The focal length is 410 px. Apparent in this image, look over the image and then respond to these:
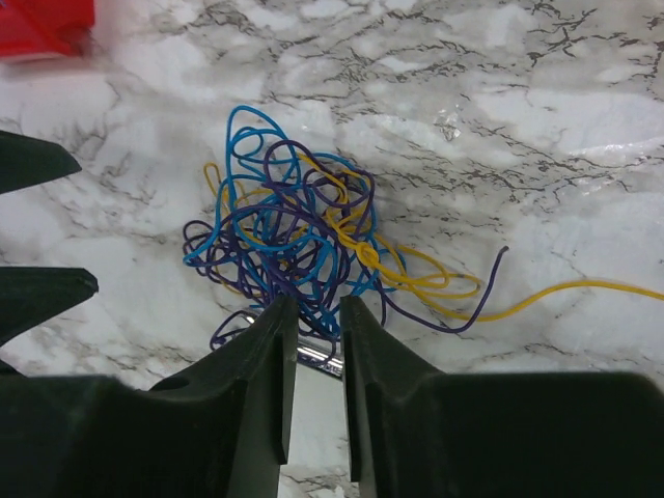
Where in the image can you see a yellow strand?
[581,284]

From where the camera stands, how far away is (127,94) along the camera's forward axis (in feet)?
0.834

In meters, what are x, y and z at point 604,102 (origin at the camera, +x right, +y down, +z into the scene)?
(0.103, -0.057, 0.154)

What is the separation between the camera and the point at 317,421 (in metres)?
0.229

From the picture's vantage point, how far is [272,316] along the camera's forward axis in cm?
11.6

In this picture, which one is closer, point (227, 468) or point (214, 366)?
point (227, 468)

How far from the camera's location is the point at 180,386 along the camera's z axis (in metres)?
0.069

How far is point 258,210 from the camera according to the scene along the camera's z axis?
20.3 cm

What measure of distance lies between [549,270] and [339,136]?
113 millimetres

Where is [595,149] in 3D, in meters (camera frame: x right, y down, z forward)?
(0.101, -0.040, 0.157)

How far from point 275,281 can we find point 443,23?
0.136 m

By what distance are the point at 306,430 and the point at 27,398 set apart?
0.220m

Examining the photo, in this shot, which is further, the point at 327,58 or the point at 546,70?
the point at 327,58

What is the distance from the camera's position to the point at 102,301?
29.2cm

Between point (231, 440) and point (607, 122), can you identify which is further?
point (607, 122)

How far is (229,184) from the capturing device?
222 millimetres

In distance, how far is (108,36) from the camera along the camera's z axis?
9.99 inches
